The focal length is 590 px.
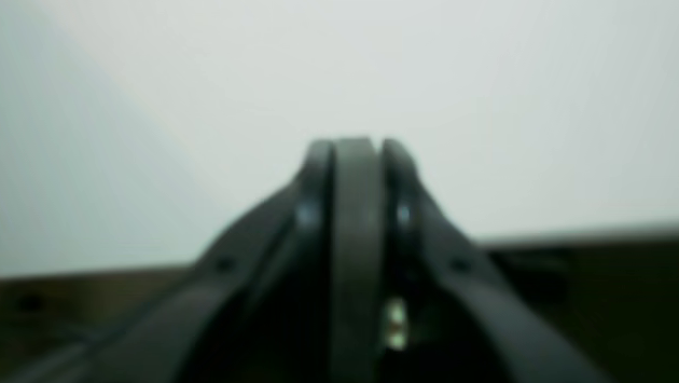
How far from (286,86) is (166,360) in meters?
0.124

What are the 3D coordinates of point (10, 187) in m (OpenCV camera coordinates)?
(-0.144, -0.002, 0.257)

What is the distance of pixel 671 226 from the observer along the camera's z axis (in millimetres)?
140

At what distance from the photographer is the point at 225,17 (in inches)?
7.41

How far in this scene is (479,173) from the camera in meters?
0.159

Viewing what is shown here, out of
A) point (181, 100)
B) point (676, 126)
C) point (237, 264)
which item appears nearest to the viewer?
point (237, 264)

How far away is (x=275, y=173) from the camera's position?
19.0 cm

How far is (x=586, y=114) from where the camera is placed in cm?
14.4

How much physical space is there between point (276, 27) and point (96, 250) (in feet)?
0.406

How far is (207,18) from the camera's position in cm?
19.2

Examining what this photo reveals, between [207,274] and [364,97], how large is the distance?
99 millimetres

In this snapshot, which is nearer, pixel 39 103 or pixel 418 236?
pixel 418 236

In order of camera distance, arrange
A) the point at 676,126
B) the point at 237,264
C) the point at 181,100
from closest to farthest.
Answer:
the point at 237,264 < the point at 676,126 < the point at 181,100

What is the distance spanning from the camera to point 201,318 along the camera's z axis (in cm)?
7.5

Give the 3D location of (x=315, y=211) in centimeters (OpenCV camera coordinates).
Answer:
(-0.4, 0.3, 9.7)

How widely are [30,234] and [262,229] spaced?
205 mm

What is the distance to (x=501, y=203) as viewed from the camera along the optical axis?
6.15 inches

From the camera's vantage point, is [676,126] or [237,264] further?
[676,126]

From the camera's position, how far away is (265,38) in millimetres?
181

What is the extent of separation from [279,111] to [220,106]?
0.024 m

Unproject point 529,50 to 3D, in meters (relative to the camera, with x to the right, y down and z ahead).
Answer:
(0.047, -0.035, 0.145)

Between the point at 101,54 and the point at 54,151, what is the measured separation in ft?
0.163
